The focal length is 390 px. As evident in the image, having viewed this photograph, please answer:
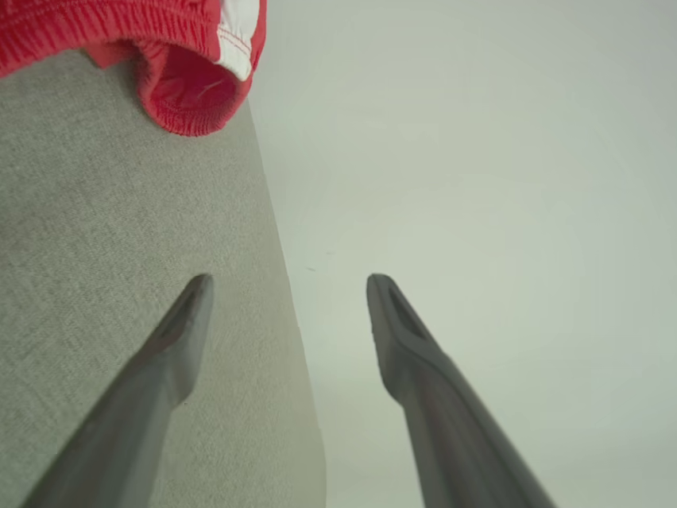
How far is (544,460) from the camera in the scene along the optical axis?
0.919 m

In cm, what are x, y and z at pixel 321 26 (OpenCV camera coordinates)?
(-2.2, -28.6, 48.0)

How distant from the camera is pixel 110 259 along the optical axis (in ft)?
0.487

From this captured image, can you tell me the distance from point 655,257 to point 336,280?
1.582 feet

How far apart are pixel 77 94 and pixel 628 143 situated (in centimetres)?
63.4

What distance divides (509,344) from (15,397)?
2.503 ft

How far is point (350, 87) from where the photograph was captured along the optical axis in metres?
0.519

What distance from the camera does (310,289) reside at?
0.705m

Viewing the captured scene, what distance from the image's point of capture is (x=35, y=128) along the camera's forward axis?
116 mm

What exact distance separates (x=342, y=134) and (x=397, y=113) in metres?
0.078

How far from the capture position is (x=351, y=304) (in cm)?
71.8

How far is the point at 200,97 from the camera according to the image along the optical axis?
0.579 ft

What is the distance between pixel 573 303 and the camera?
0.688 metres

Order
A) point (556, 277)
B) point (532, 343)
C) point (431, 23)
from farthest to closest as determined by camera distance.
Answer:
1. point (532, 343)
2. point (556, 277)
3. point (431, 23)

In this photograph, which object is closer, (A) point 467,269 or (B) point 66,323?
(B) point 66,323

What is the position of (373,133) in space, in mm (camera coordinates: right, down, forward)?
(46, -168, 552)

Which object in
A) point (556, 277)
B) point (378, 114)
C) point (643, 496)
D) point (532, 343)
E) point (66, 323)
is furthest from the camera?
point (643, 496)

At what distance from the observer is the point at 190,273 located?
208 millimetres

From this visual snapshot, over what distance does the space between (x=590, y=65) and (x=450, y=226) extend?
0.262 meters

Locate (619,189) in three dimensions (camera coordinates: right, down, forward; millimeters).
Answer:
(384, -89, 580)

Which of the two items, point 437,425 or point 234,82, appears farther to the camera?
point 234,82

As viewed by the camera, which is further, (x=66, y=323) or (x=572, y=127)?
(x=572, y=127)

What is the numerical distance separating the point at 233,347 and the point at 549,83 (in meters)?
0.499
